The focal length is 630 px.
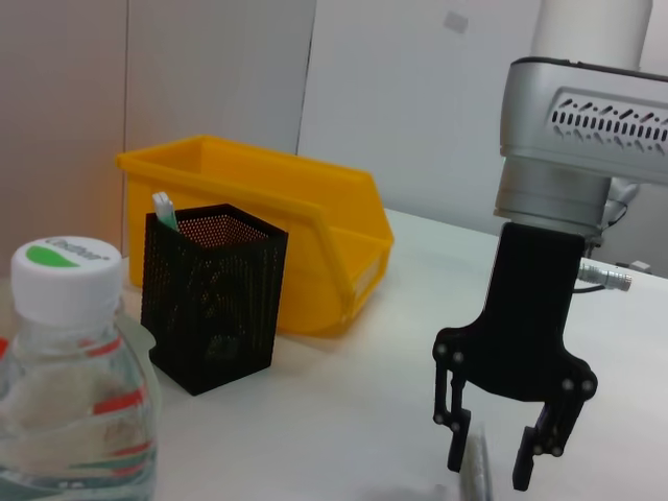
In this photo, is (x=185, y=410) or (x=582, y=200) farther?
(x=185, y=410)

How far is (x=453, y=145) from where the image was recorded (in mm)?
905

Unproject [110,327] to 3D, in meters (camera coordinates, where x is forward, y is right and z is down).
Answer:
(0.208, -0.071, 0.024)

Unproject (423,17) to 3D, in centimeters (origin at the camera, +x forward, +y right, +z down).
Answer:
(86.1, 12.9, -31.8)

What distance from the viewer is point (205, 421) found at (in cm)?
41.3

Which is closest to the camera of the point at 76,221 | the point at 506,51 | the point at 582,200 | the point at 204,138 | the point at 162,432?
the point at 582,200

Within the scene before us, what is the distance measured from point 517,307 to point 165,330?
25.0 cm

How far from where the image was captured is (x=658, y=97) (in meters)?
0.256

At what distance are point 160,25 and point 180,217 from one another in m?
0.233

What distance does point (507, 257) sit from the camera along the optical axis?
29.4cm

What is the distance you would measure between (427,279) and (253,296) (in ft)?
0.990

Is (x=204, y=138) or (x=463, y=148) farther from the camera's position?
(x=463, y=148)

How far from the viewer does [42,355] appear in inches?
7.95

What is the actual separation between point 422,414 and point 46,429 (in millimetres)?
300

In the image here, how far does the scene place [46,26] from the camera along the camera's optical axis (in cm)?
47.4

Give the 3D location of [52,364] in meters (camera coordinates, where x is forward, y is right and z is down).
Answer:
(0.204, -0.087, 0.035)

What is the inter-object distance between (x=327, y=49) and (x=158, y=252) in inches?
22.60

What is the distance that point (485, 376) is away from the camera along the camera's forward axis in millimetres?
307

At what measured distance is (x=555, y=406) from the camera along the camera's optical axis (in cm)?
30.4

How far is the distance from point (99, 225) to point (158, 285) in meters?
0.180

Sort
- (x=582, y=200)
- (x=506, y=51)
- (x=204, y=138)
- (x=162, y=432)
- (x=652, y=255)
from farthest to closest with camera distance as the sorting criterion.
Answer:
(x=652, y=255) > (x=506, y=51) > (x=204, y=138) > (x=162, y=432) > (x=582, y=200)

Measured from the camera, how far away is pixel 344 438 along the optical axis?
1.372 ft

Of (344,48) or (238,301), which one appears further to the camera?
(344,48)
